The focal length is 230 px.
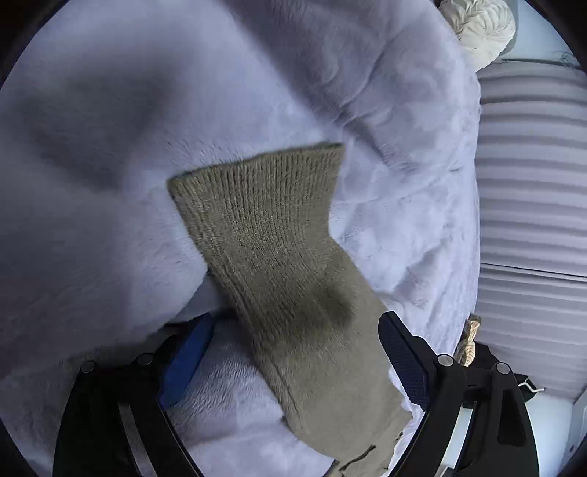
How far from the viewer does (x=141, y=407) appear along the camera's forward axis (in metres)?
0.042

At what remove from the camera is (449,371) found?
0.059 metres

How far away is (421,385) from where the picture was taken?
2.46 inches

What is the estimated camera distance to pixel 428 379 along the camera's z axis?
0.197ft

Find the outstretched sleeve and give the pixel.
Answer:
(286, 264)

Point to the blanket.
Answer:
[110, 146]

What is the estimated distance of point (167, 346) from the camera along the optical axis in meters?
0.070

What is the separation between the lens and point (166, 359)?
0.063m

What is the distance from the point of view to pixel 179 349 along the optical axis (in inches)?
2.71

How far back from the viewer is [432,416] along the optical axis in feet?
0.140
